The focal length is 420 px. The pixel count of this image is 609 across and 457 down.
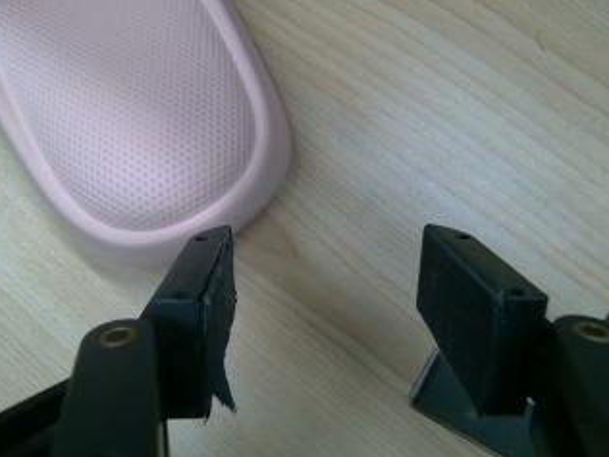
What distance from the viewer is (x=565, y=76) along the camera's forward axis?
0.170m

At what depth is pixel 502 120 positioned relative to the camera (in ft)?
0.543

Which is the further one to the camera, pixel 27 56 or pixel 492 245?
pixel 492 245

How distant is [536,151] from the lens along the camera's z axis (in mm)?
164

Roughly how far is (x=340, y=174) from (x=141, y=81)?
7.5 cm

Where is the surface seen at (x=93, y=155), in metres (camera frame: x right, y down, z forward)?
(-0.063, -0.022, 0.124)

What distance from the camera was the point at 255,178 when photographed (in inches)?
5.19

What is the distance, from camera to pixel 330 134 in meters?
0.162

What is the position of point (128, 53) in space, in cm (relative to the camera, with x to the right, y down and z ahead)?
(-5.6, -5.6, 13.0)

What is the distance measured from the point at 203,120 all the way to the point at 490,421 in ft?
0.454

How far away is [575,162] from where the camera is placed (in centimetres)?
16.4

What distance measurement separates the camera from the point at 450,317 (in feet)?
0.290

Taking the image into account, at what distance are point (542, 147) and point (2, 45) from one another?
7.66 inches

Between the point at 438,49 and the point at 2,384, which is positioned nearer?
the point at 2,384

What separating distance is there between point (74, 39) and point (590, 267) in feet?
0.646

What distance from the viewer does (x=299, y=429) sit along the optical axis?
14.3cm

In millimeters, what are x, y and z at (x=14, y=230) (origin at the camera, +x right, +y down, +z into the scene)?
(-107, 1, 151)

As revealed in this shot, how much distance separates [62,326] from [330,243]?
10.0cm

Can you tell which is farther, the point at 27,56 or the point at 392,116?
the point at 392,116

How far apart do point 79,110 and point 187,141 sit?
0.036 metres

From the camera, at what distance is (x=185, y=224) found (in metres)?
0.128
